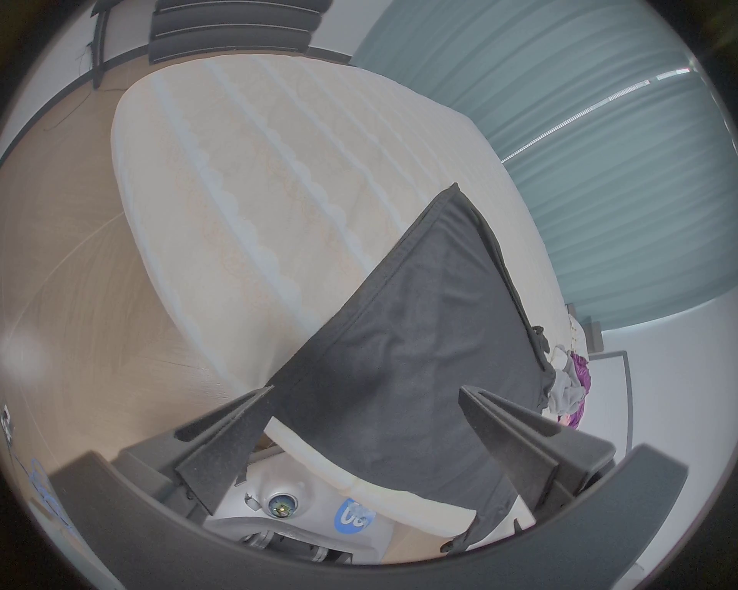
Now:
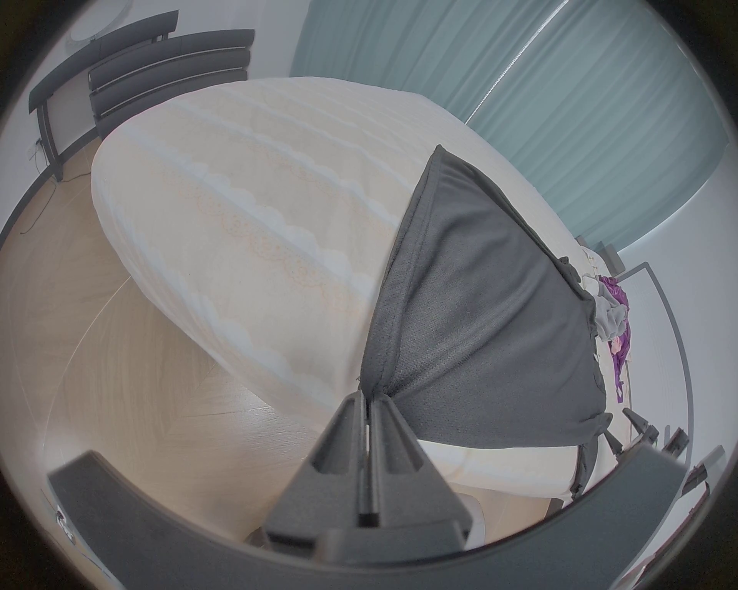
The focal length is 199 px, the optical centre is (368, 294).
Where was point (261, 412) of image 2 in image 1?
[213, 374]
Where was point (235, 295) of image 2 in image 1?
[197, 298]
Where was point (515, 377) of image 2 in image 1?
[426, 432]
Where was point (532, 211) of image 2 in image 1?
[529, 270]
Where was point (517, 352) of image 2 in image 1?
[437, 411]
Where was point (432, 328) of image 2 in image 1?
[355, 372]
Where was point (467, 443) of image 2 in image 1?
[357, 471]
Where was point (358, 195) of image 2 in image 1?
[339, 226]
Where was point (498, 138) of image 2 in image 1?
[527, 185]
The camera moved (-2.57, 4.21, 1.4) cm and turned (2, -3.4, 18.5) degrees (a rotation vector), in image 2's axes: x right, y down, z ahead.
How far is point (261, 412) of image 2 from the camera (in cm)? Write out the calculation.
In image 1: (213, 374)
Lens distortion: too large to triangulate
Estimated depth ≈ 40.4 cm
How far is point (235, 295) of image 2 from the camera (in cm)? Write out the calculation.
In image 1: (197, 298)
Lens distortion: too large to triangulate
Estimated depth ≈ 10.4 cm
